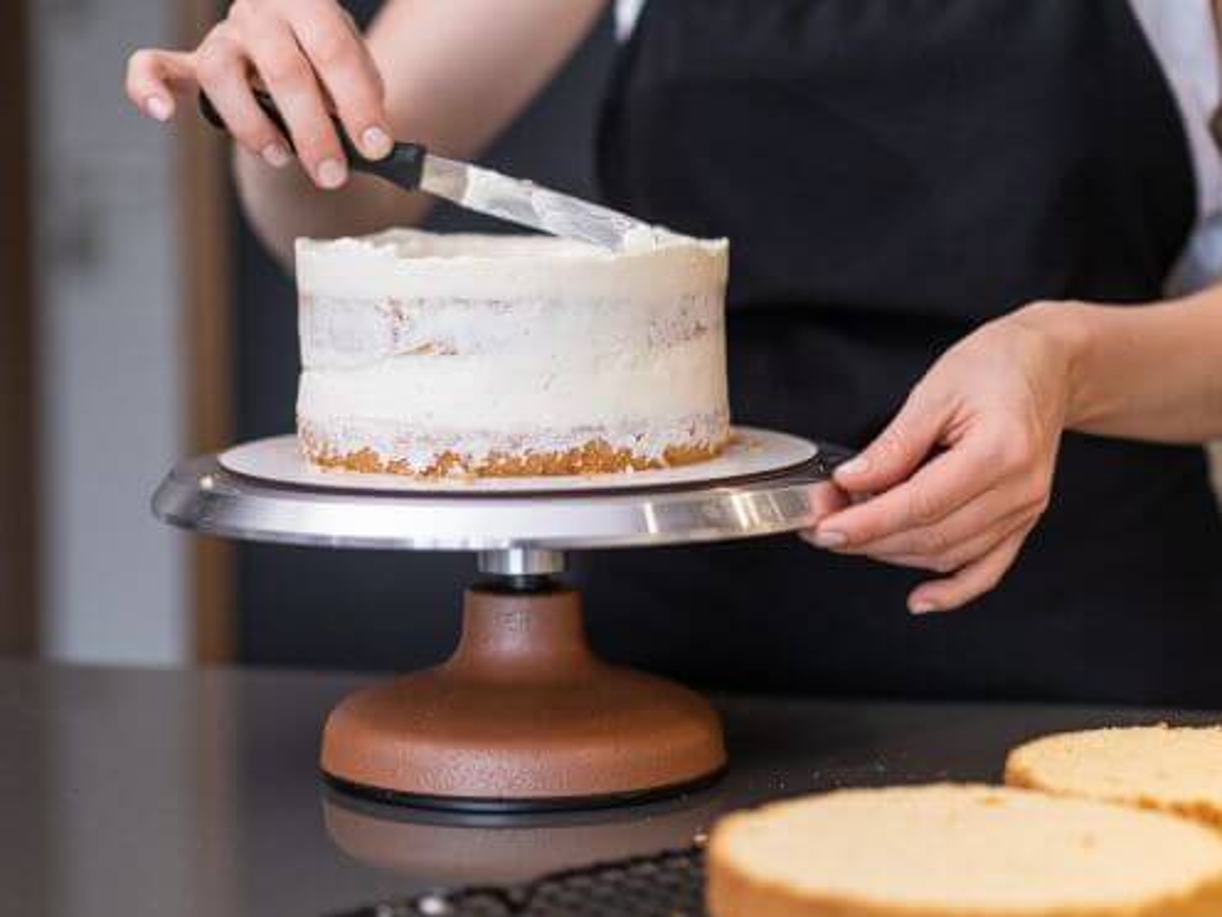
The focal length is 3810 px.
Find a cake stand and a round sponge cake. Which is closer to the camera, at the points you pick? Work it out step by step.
Cake stand: pixel (513, 617), depth ~ 165.6 cm
Round sponge cake: pixel (969, 883), depth ~ 134.3 cm
Comparison: 134.3 < 165.6
Closer to the camera: round sponge cake
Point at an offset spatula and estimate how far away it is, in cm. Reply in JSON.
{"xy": [471, 186], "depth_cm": 166.5}
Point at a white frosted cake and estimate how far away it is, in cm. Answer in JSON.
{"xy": [511, 353], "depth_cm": 160.0}
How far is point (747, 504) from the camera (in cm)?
156.6
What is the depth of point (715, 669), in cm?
198.0
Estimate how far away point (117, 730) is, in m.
1.759
